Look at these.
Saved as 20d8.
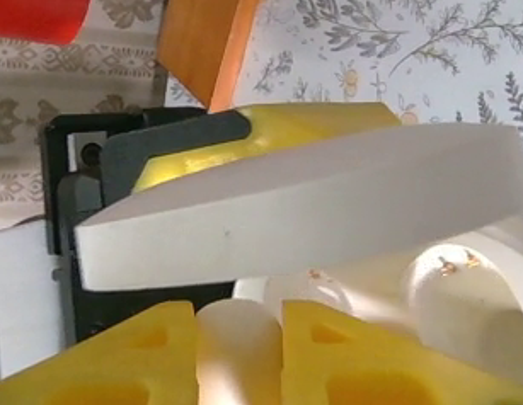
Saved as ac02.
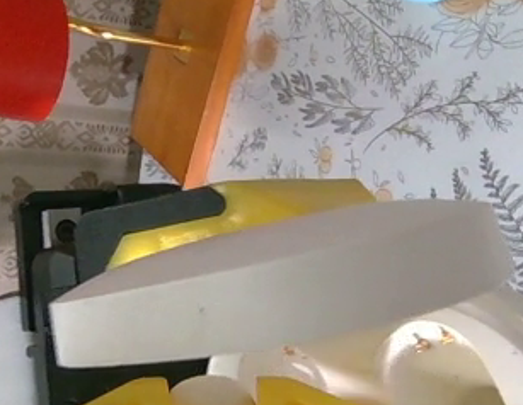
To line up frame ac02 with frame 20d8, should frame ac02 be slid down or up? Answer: up
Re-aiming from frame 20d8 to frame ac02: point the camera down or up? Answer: up
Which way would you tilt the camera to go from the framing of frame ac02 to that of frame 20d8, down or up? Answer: down
